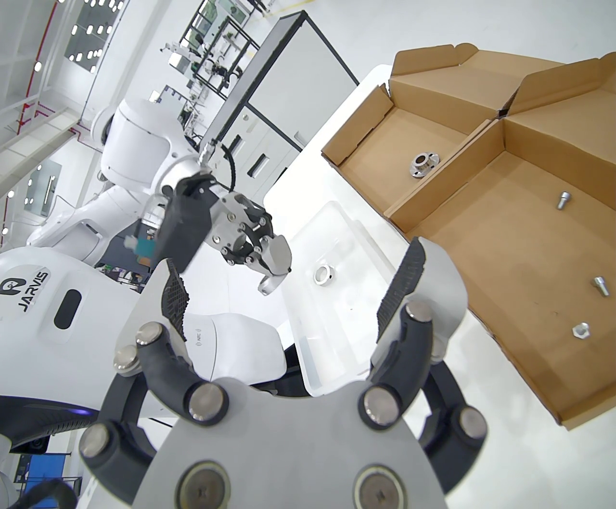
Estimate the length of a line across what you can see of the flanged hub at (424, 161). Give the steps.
Actual size ≈ 5.9 cm
Edge pixels: (411, 174), (434, 153)
Apparent size = √((434 - 411)² + (174 - 153)²) = 31 px
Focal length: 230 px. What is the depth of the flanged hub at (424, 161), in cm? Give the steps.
Depth = focal length · actual size / apparent size = 230 · 5.9 / 31 = 43.8 cm
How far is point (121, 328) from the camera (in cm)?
38.7
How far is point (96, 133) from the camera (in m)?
0.28
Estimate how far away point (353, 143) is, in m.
0.60
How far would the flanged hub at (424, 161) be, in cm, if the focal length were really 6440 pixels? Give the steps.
Depth = focal length · actual size / apparent size = 6440 · 5.9 / 31 = 1225.7 cm
